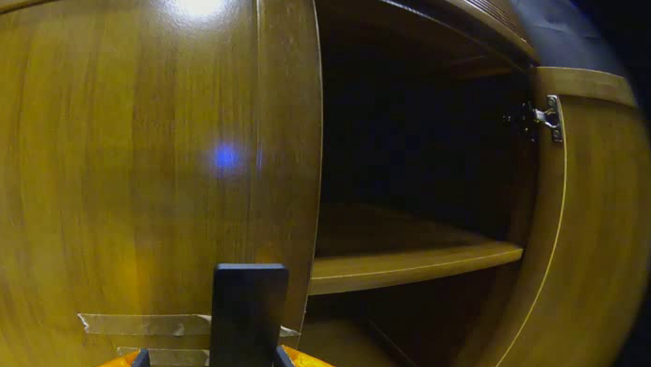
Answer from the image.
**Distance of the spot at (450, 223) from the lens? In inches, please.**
14.2 inches

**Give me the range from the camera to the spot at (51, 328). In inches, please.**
3.7 inches

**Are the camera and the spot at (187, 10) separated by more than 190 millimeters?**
no

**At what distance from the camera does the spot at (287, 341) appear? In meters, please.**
0.145 meters

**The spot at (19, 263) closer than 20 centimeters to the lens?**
yes

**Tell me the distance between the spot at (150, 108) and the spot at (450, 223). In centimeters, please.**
35.6 centimeters

